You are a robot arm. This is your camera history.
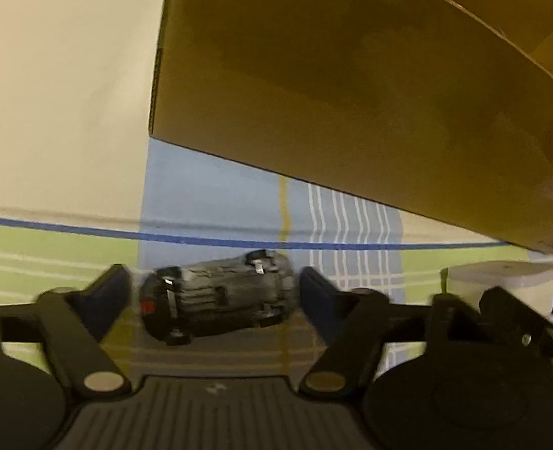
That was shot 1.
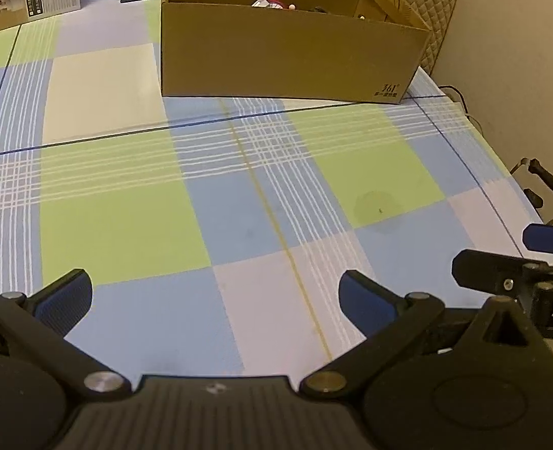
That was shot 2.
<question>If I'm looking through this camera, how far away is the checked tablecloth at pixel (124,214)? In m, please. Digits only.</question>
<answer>0.332</answer>
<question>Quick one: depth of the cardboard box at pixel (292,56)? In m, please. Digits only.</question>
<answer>0.406</answer>
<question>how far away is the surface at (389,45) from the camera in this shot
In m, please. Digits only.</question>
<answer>0.415</answer>
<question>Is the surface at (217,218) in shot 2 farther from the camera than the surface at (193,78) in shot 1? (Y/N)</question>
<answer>Y</answer>
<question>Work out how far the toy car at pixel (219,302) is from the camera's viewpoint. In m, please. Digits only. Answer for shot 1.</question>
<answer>0.151</answer>
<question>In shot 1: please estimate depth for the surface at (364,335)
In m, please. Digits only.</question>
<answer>0.083</answer>
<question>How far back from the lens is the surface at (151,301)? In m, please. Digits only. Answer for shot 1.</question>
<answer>0.145</answer>
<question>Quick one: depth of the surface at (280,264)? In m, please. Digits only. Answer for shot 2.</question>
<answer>0.342</answer>
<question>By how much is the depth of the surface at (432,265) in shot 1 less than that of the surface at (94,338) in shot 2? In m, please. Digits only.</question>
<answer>0.046</answer>
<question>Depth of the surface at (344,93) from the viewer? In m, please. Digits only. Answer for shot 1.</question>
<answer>0.128</answer>
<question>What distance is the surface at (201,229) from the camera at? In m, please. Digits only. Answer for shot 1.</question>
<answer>0.176</answer>
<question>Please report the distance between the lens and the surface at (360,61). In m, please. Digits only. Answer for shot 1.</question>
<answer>0.112</answer>
